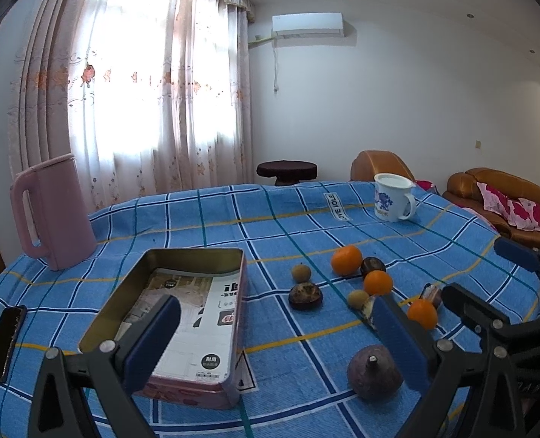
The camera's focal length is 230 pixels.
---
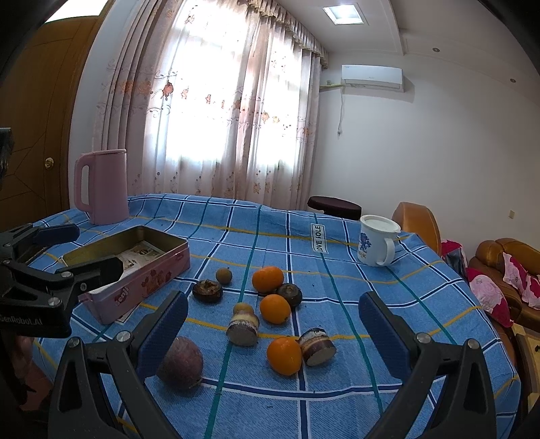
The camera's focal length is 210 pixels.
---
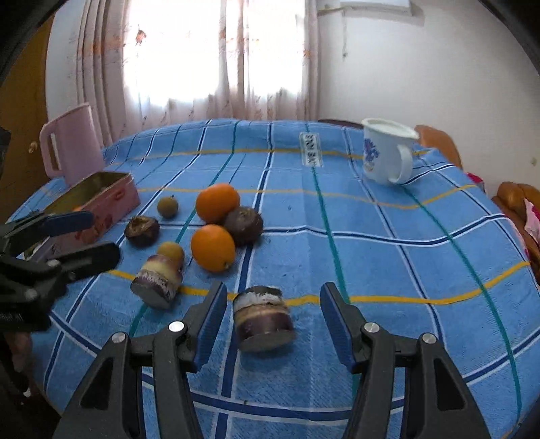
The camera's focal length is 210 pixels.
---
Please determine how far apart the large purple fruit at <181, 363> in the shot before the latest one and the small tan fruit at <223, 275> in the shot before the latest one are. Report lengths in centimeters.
17.9 centimeters
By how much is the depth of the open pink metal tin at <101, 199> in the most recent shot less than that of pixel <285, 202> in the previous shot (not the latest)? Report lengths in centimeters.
212.7 centimeters
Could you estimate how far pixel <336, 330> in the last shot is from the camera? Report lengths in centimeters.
8.3 centimeters
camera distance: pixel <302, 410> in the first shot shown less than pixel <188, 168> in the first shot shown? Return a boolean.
True
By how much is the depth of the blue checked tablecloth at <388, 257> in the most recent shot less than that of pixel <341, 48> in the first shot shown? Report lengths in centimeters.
180.8 centimeters
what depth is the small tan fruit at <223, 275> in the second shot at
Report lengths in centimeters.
30.7 centimeters
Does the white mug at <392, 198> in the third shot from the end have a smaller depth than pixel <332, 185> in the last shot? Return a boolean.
False
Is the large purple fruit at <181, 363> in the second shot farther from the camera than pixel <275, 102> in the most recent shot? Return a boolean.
False
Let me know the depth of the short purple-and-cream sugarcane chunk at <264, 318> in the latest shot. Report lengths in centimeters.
10.0 centimeters
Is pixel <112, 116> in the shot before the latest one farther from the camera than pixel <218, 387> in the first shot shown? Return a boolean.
True
